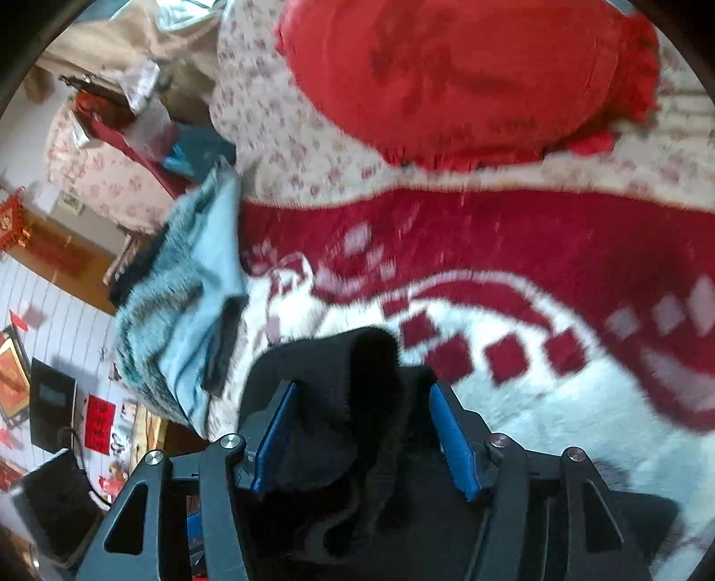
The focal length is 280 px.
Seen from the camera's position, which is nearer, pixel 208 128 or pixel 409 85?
pixel 409 85

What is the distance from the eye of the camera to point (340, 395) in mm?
111

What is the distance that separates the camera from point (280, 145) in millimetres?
497

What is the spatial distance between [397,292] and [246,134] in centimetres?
70.7

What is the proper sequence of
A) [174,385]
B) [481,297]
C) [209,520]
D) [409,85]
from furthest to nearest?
[174,385] → [409,85] → [481,297] → [209,520]

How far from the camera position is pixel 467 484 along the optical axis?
6.7 cm

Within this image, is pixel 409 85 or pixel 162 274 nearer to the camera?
pixel 409 85

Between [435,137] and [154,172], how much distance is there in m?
0.997

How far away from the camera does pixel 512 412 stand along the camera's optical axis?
4.26 inches

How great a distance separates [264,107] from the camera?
45.2cm

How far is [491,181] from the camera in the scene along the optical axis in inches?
8.57

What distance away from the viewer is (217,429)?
34.4cm

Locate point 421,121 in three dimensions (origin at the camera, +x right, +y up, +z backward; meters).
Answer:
(0.060, 0.193, -0.217)

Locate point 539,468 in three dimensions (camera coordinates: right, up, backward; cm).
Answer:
(5.7, -4.9, -6.4)

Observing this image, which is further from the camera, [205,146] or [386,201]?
[205,146]

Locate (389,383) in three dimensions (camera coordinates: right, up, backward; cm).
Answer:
(1.4, -3.1, -12.6)

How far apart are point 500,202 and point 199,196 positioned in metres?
0.603

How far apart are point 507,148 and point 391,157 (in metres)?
0.179

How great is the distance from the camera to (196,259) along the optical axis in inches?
17.08

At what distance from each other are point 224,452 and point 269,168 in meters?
0.595

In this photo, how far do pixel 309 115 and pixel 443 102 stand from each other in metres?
0.319

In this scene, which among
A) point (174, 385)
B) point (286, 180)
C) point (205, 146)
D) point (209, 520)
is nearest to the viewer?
point (209, 520)

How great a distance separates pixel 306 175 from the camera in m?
0.488
